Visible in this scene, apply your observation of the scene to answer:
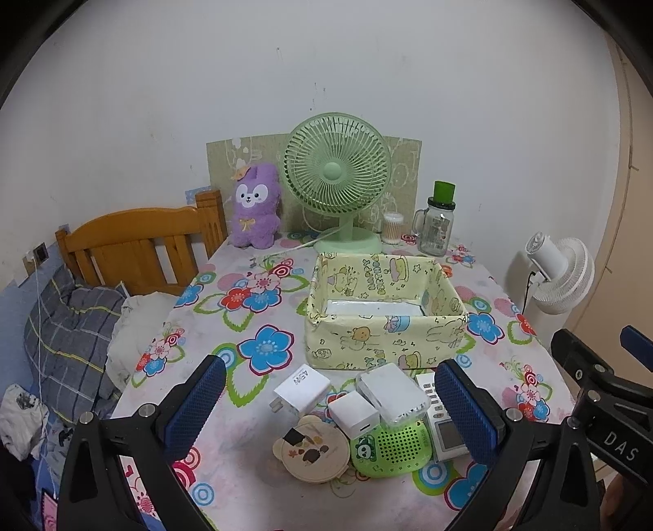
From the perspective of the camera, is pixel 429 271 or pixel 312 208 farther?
pixel 312 208

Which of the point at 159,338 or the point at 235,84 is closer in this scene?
the point at 159,338

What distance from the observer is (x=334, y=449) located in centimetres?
22.8

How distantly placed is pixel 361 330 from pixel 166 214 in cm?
70.8

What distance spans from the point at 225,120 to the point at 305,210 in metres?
0.359

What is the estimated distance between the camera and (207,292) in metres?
0.477

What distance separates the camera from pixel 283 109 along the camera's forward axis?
531 mm

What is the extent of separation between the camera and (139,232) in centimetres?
66.9

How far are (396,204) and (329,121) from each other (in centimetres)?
35.7

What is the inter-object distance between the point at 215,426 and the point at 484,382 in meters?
0.368

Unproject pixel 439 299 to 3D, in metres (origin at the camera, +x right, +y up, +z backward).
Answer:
(0.167, -0.021, -0.353)

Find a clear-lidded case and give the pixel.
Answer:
[393,392]

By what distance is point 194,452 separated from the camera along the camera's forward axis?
21.5cm

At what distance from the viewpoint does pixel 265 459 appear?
0.222 metres

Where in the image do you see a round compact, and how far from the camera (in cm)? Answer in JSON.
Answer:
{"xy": [312, 447], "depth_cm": 23.0}

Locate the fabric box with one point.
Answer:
(386, 311)

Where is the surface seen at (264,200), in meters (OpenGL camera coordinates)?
(-0.160, 0.214, -0.589)

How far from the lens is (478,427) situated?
6.5 cm

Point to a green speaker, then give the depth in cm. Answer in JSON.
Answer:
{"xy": [388, 447], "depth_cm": 22.8}

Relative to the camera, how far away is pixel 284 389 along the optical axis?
27.6cm

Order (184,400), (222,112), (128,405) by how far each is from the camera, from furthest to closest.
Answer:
1. (222,112)
2. (128,405)
3. (184,400)

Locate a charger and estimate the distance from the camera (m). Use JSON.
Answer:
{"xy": [303, 387], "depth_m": 0.281}

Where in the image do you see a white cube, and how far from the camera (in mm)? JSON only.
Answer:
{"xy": [353, 416], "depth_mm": 241}
